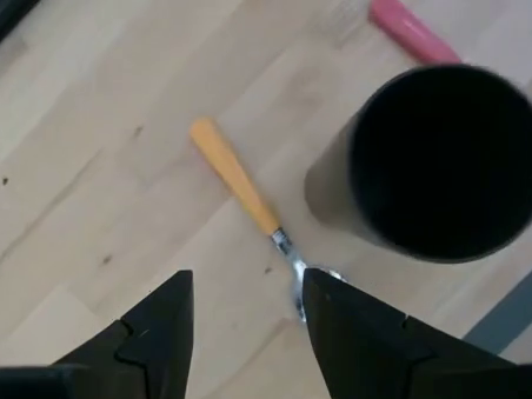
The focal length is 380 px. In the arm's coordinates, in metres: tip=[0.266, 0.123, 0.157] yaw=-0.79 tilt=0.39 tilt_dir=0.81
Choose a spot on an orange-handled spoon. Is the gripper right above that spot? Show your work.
Orange-handled spoon: at (235, 183)
Going straight down, the gripper lands at: (227, 251)
Error right in the picture ≈ 0.006 m
Error up in the picture ≈ 0.050 m
Picture right, in the arm's axes = (cos(yaw), sin(yaw)) = (cos(-0.79), sin(-0.79)) = (0.704, -0.710)
Picture up, in the arm's axes = (-sin(yaw), cos(yaw)) = (0.710, 0.704)
Move = error right × picture right + error up × picture up = 0.006 × (0.704, -0.710) + 0.050 × (0.710, 0.704) = (0.040, 0.031) m
Goal = tip + move = (0.266, 0.123) + (0.040, 0.031) = (0.306, 0.154) m
Length of the move = √(0.040² + 0.031²) = 0.051 m
Lined up (within 0.02 m)? 0.051 ≥ 0.02, so no
